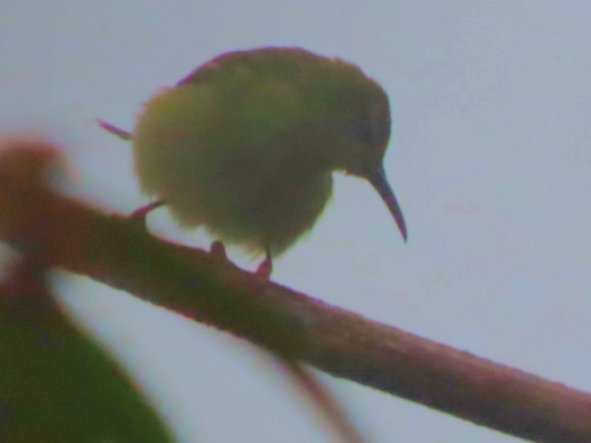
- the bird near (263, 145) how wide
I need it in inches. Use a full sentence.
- The width across the bird near (263, 145) works out to 1.9 in.
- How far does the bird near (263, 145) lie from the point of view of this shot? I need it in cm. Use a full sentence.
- Seen from the camera, the bird near (263, 145) lies at a depth of 25.0 cm.
